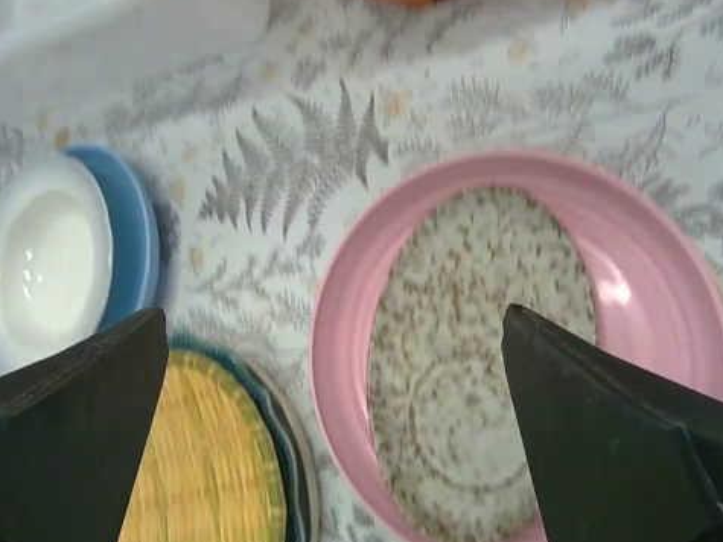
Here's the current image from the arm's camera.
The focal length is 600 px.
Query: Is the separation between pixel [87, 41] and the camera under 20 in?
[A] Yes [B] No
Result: A
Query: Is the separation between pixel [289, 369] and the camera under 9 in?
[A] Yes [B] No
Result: B
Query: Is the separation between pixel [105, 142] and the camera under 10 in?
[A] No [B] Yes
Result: A
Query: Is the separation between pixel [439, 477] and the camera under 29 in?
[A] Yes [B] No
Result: A
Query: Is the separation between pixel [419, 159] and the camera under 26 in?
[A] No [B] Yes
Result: B
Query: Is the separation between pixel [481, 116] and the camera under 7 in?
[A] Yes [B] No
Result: B
